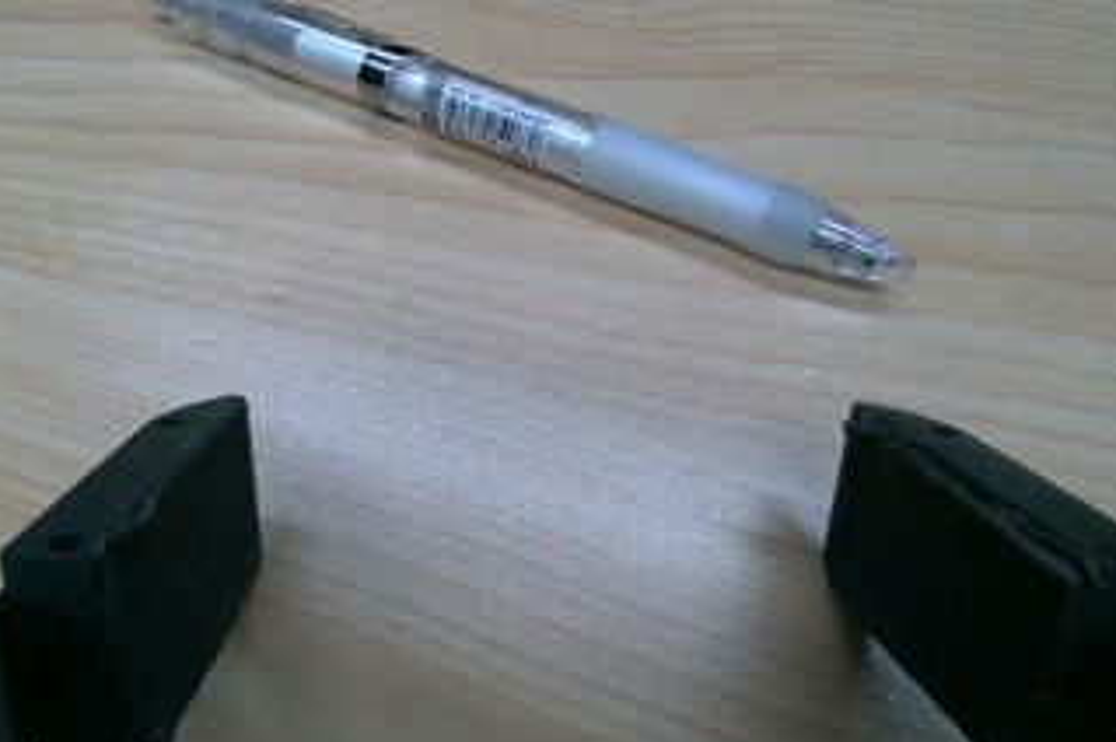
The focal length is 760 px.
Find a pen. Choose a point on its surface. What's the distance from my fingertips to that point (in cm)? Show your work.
Where the fingertips would meet: at (541, 463), depth ≈ 11.2 cm
Pen: at (530, 124), depth ≈ 12.6 cm
Ahead = object depth - fingertip depth = 12.6 - 11.2 = 1.4 cm
Right of the fingertips ≈ -0.1 cm
Down from the fingertips ≈ -5.6 cm
Straight-line distance = √(ahead² + right² + down²) = √(1.4² + (-0.1)² + (-5.6)²) = 5.8 cm
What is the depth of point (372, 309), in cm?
12.1
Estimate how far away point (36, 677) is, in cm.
6.1
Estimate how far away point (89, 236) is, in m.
0.127
